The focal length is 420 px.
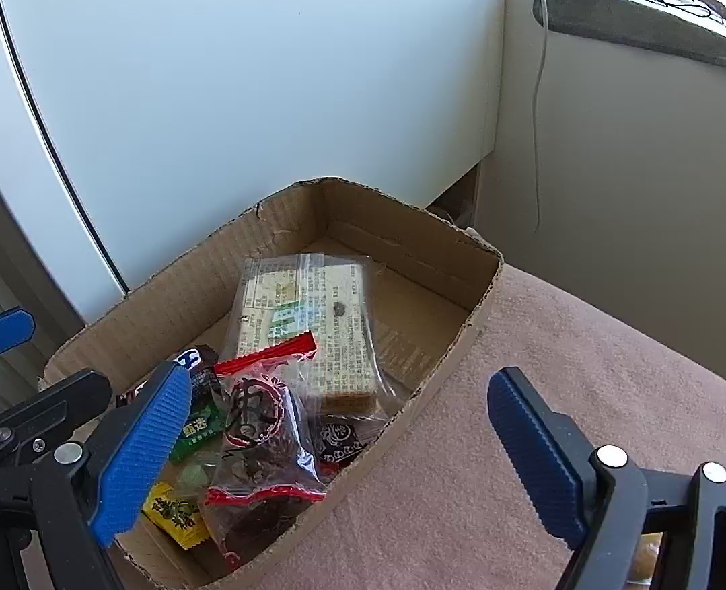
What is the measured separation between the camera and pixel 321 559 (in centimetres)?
18.7

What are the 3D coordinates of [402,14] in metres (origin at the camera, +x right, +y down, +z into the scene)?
(0.045, -0.283, 0.351)

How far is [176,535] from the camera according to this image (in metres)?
0.17

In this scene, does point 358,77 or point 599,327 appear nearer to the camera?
point 599,327

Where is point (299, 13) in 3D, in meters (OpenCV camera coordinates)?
(-0.047, -0.218, 0.266)

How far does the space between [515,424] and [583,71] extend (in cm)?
58.8

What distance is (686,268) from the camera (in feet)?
1.69

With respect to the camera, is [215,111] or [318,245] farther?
[318,245]

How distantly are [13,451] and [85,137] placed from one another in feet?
0.63

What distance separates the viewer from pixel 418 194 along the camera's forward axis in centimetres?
54.7

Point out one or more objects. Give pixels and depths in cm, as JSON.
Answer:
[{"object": "red-edged snack bag", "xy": [266, 436], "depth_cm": 16.3}]

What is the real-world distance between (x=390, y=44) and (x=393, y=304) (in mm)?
265

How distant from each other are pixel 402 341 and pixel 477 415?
0.07 metres

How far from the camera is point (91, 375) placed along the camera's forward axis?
0.393 ft

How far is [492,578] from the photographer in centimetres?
17.3

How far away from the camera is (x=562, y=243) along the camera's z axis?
26.22 inches

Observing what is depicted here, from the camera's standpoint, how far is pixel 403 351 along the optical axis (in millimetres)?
271
